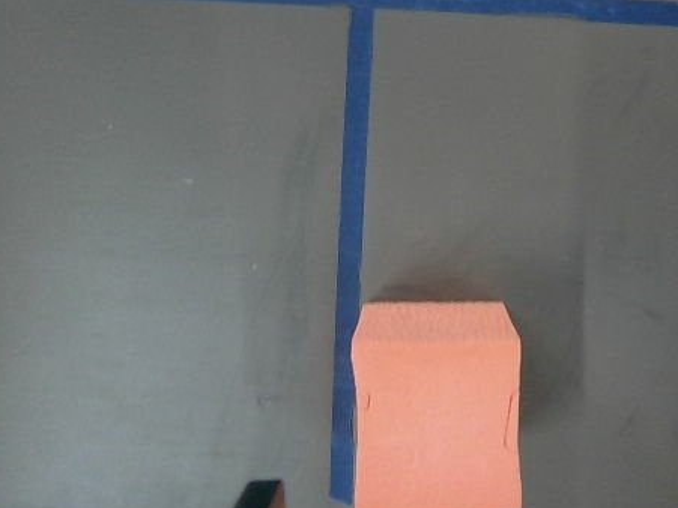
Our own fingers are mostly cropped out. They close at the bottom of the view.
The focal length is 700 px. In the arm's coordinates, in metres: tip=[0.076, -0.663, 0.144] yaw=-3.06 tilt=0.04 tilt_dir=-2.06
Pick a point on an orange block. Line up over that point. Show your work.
Orange block: pixel (436, 365)
Going straight down, the gripper lands at: (472, 389)
Error right in the picture ≈ -0.012 m
Error up in the picture ≈ 0.008 m
Picture right, in the arm's axes = (cos(yaw), sin(yaw)) = (cos(-3.06), sin(-3.06)) = (-0.997, -0.082)
Picture up, in the arm's axes = (-sin(yaw), cos(yaw)) = (0.082, -0.997)
Move = error right × picture right + error up × picture up = -0.012 × (-0.997, -0.082) + 0.008 × (0.082, -0.997) = (0.013, -0.007) m
Goal = tip + move = (0.076, -0.663) + (0.013, -0.007) = (0.089, -0.670) m
Distance to move = √(0.013² + (-0.007)²) = 0.015 m
Lined up to begin with (within 0.02 m)? 0.015 < 0.02, so yes
